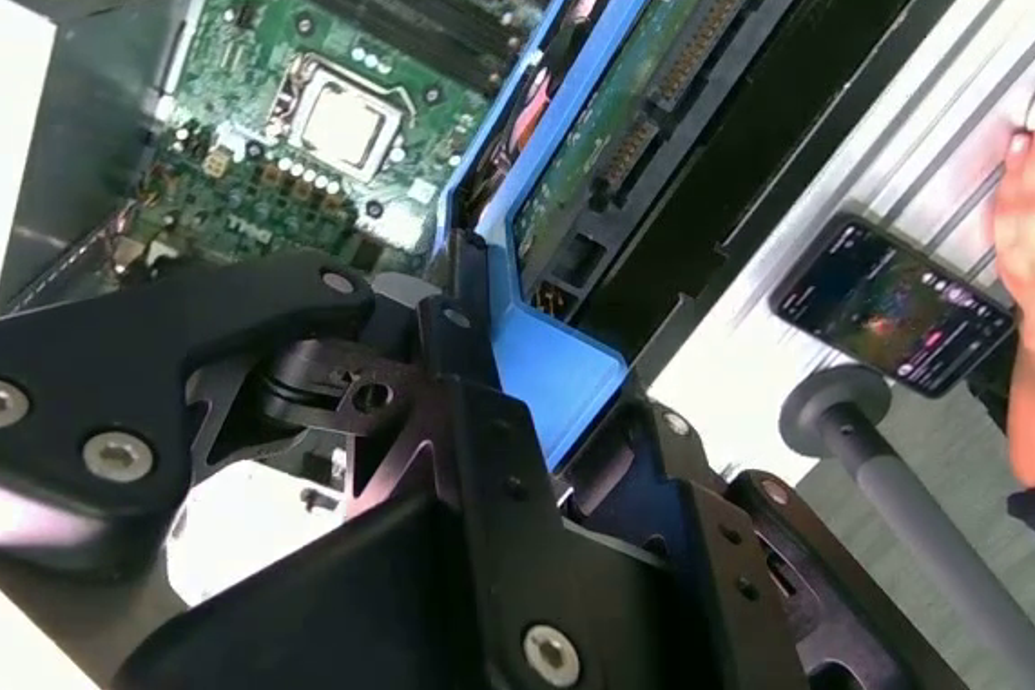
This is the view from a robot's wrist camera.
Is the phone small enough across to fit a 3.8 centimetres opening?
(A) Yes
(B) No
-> B
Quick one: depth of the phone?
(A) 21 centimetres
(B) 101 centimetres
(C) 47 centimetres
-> C
